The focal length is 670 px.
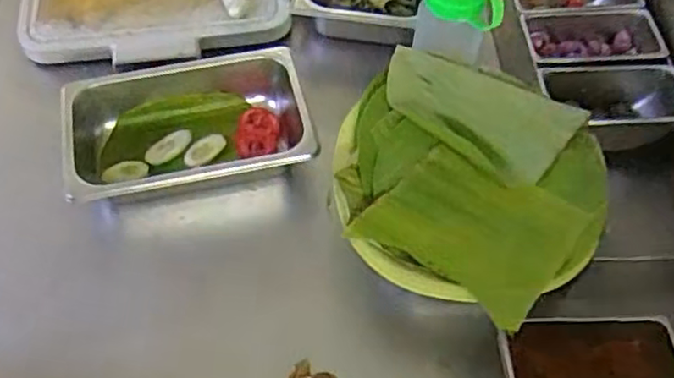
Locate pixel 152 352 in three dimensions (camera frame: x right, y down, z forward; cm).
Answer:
(-17.6, 15.7, 62.9)

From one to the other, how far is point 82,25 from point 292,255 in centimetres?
40.4

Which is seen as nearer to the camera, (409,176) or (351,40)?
(409,176)

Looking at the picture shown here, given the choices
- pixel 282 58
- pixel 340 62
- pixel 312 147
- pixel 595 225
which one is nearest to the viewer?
pixel 595 225

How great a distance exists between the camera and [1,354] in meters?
0.613

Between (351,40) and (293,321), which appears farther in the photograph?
(351,40)

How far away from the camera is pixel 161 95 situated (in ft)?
2.451

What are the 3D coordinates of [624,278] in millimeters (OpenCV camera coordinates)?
(260, 81, 641)

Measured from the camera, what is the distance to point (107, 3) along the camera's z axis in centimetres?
82.8

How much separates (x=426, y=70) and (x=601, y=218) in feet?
0.673

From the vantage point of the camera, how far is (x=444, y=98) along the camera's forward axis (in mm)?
647

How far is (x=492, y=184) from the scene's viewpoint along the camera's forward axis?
61.6 centimetres

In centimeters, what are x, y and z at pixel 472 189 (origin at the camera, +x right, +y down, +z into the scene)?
(12.0, 0.0, 61.3)

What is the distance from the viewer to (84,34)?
2.604 ft

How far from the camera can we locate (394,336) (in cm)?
63.9

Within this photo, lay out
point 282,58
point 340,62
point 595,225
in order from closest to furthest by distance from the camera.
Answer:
point 595,225 → point 282,58 → point 340,62

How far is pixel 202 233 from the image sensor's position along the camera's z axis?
696mm

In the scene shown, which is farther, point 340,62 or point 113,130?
point 340,62

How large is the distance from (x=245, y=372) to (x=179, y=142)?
0.902ft

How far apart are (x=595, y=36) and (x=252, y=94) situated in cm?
38.6

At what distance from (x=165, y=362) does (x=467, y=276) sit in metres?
0.290

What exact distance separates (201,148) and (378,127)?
22.4cm

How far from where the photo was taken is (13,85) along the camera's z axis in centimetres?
208.4
